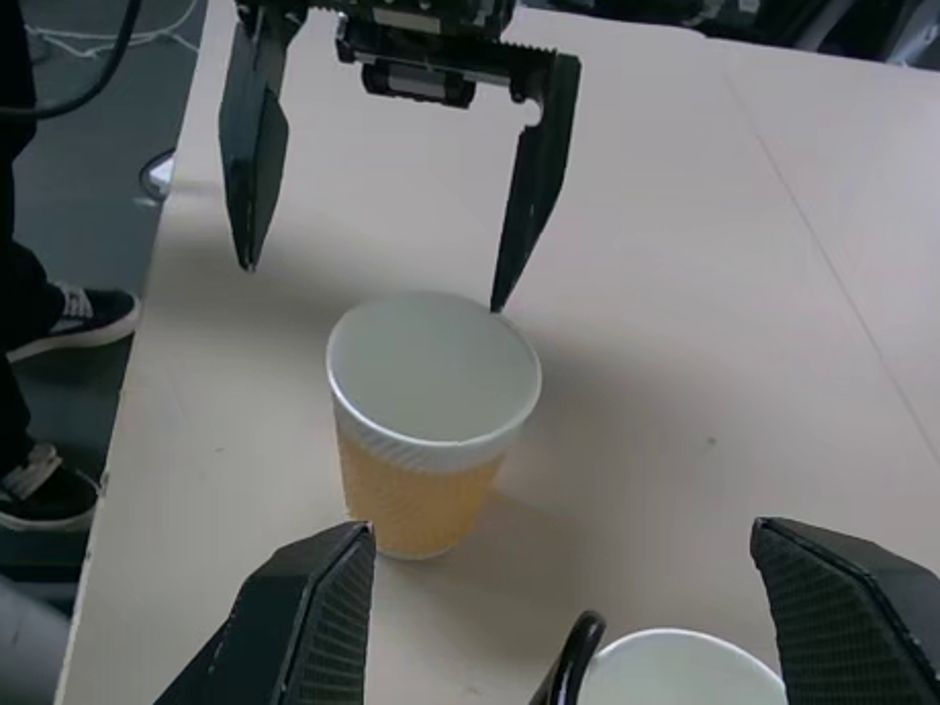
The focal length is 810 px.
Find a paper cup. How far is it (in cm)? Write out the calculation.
Location: (434, 379)
Edge pixels: (423, 292), (457, 541)
Size in the image = √((457 - 423)² + (541 - 292)²) = 251 px
Real size ≈ 9.5 cm
Distance from the camera = focal length · real size / size in the image = 810 · 9.5 / 251 = 30.7 cm
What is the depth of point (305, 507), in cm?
31.8
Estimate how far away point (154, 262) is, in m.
0.380
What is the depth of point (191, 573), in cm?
29.3
